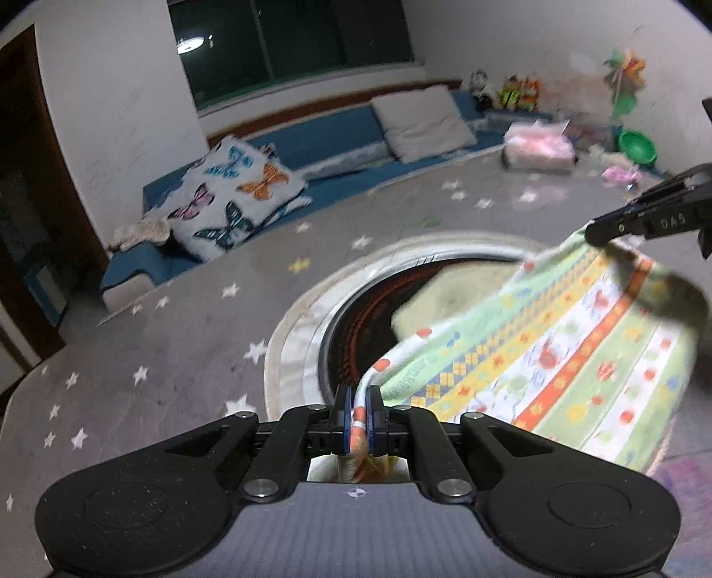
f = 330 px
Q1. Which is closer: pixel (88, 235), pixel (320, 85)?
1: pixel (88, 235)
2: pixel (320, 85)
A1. 1: pixel (88, 235)

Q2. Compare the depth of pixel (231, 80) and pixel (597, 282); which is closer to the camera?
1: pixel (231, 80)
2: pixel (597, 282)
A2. 2: pixel (597, 282)

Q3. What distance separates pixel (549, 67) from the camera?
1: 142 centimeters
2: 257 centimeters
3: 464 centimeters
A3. 1: 142 centimeters

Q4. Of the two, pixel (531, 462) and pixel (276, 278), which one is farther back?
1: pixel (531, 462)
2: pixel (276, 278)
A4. 2: pixel (276, 278)

